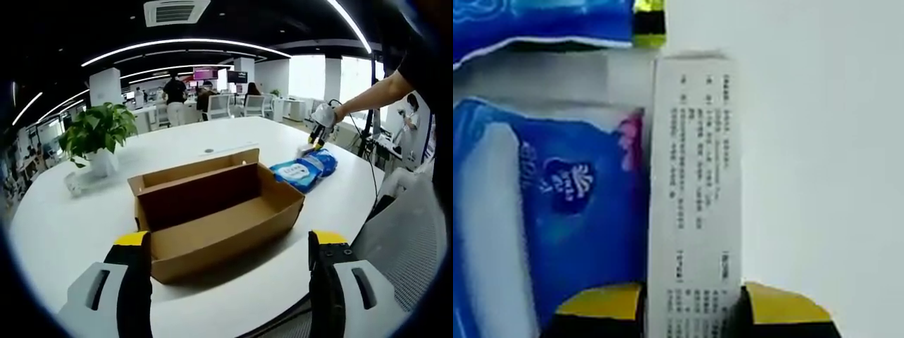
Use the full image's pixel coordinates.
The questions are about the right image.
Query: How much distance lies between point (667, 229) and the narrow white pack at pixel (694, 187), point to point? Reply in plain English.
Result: The distance from point (667, 229) to the narrow white pack at pixel (694, 187) is 1.5 cm.
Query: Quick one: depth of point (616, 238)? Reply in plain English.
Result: The image puts point (616, 238) at a depth of 11.6 cm.
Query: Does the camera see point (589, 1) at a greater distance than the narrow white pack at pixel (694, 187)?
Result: yes
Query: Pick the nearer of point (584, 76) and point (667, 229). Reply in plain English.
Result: Looking at point (584, 76) and point (667, 229), what sits nearer the lens is point (667, 229).
